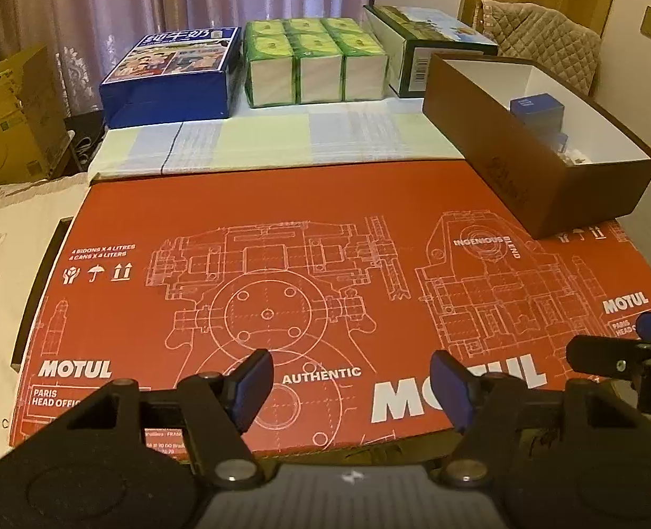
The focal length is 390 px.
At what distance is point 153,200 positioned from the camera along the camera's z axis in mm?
484

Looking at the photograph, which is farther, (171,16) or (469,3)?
(171,16)

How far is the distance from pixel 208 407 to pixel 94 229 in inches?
18.00

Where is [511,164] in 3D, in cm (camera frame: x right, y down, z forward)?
(23.9, -13.0, 45.8)

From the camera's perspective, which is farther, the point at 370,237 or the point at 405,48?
the point at 405,48

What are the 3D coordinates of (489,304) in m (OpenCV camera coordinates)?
(0.170, 0.042, 0.383)

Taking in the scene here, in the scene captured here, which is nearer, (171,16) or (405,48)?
(405,48)

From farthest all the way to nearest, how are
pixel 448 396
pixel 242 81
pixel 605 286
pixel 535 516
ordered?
1. pixel 242 81
2. pixel 605 286
3. pixel 448 396
4. pixel 535 516

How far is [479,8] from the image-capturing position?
0.750 metres

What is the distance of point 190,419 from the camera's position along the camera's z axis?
0.257 ft

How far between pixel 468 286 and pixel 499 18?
74.1 centimetres

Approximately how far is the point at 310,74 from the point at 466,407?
629 mm

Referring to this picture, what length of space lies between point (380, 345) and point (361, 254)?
0.113 meters

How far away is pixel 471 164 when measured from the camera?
0.551m

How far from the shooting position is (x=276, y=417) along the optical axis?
30.4 centimetres

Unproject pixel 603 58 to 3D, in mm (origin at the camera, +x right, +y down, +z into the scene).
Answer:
(815, -618, 837)

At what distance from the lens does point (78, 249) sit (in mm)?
420

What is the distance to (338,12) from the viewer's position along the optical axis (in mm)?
1469

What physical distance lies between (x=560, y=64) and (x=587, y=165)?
70.2 centimetres

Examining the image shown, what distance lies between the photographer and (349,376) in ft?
1.086

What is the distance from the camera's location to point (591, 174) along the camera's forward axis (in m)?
0.380

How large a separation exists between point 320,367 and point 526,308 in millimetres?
226

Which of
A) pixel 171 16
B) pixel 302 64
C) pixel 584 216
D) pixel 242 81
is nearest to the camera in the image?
pixel 584 216
